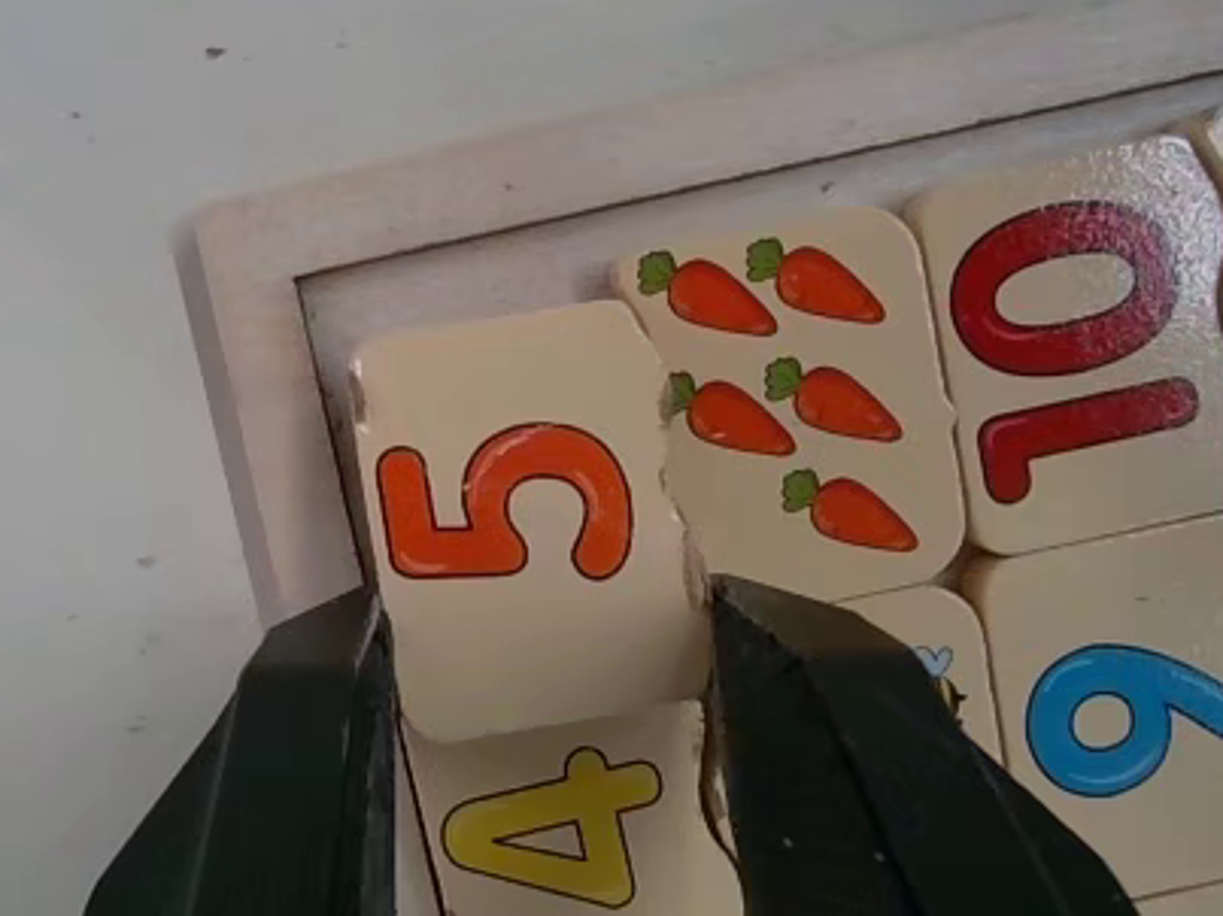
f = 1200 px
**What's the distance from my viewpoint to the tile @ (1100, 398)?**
It's 11.1 cm away.

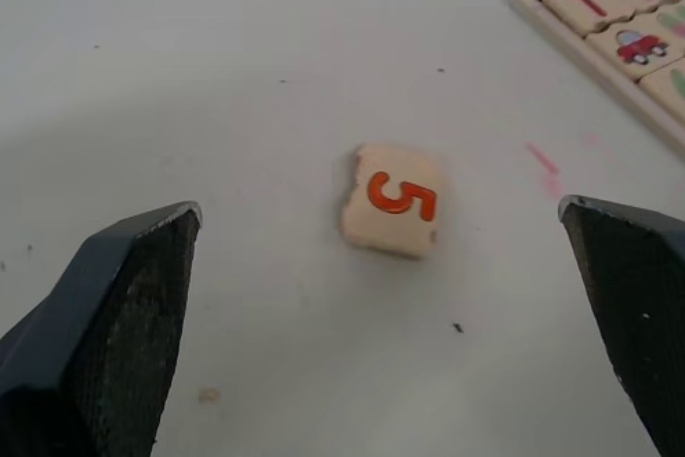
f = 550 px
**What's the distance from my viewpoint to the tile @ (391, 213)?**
It's 16.1 cm away.

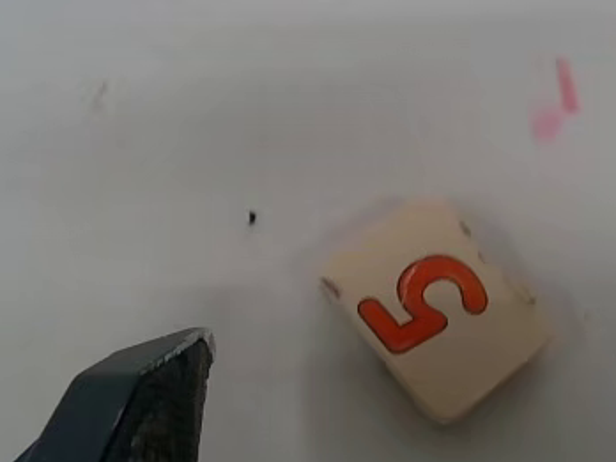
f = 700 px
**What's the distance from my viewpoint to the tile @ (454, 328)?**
It's 11.9 cm away.

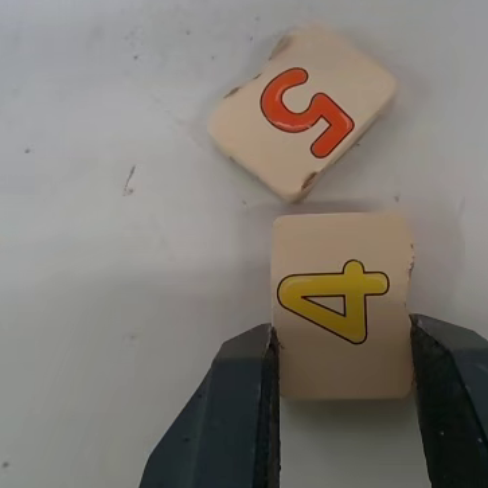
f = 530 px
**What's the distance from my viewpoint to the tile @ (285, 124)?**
It's 11.3 cm away.

